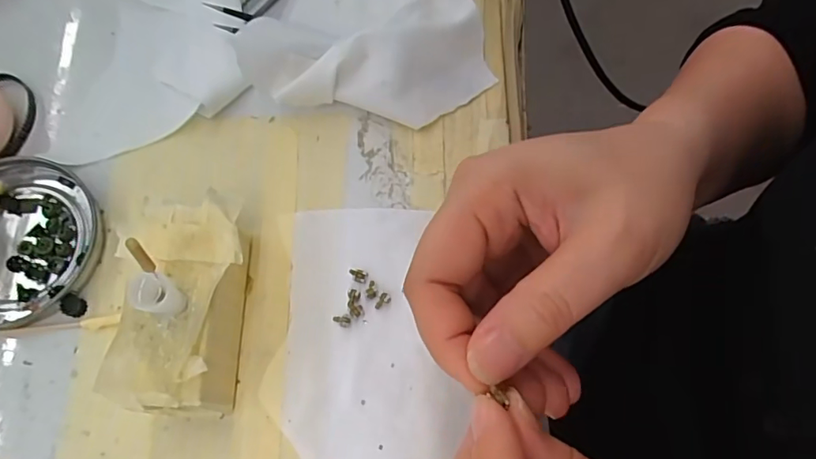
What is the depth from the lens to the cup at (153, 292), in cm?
18.6
